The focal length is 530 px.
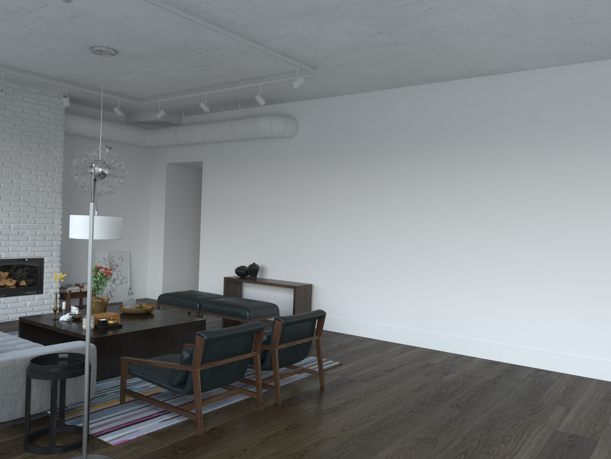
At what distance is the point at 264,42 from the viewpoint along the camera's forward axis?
5206mm

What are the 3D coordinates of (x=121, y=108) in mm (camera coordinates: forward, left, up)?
(8627, 3001, 1970)

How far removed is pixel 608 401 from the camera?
4637mm

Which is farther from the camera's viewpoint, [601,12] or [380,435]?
[601,12]

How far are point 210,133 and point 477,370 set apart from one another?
510cm

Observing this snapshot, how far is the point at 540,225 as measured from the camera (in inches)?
224

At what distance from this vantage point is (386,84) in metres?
6.58

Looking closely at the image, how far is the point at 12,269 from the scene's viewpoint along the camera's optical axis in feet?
23.6

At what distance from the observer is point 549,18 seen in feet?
14.3

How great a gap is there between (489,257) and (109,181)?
435 cm

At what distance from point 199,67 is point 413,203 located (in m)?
3.04

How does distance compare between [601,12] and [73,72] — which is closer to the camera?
[601,12]

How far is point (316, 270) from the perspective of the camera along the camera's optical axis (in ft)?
24.4

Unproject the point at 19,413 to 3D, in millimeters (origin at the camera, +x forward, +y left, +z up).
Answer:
(3433, 1852, -1190)

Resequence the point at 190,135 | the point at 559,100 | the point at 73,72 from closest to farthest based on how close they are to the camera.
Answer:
1. the point at 559,100
2. the point at 73,72
3. the point at 190,135

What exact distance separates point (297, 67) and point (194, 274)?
215 inches

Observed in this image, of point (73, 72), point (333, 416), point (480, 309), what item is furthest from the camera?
point (73, 72)

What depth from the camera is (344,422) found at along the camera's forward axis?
12.9 feet

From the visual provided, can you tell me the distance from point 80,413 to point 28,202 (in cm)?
441

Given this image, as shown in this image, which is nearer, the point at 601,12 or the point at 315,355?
the point at 601,12

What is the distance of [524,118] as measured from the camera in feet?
19.0

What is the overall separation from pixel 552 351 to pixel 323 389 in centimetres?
263

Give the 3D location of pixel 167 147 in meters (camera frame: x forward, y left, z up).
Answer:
(9.38, 2.44, 1.44)
